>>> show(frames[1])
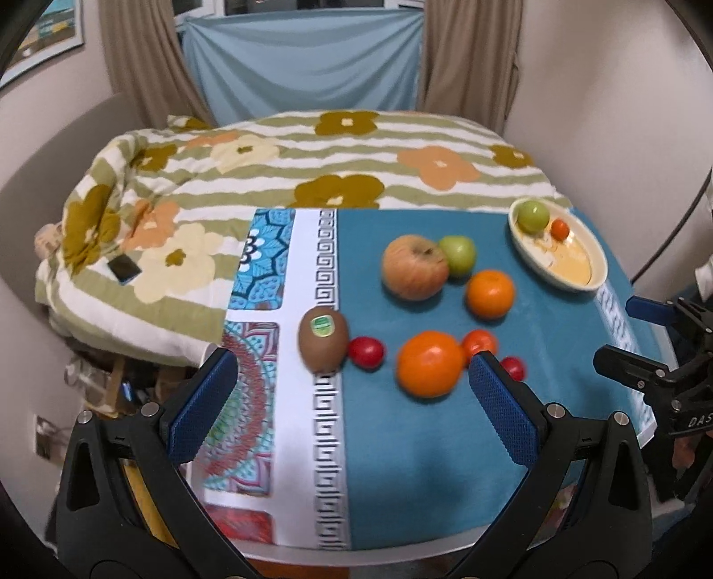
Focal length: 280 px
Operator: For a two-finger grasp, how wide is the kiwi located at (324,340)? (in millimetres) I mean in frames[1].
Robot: Roughly 47 mm
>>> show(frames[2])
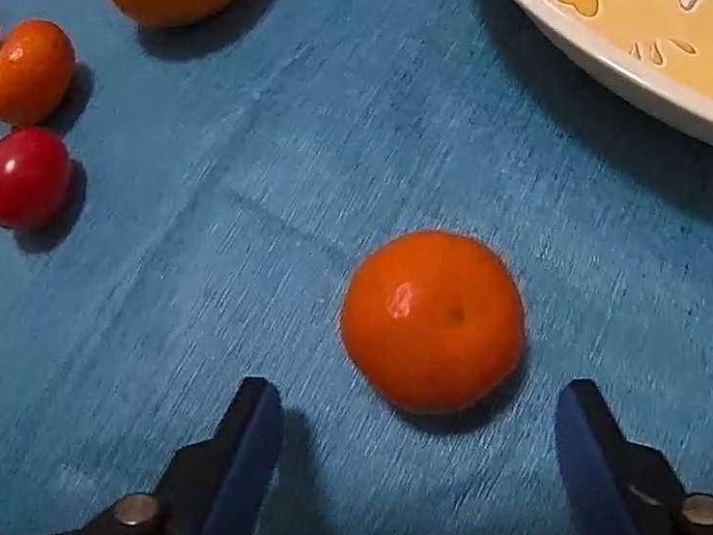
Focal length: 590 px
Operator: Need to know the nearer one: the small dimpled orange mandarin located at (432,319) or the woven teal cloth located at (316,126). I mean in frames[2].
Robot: The small dimpled orange mandarin
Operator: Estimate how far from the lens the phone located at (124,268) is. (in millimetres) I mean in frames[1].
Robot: Roughly 559 mm
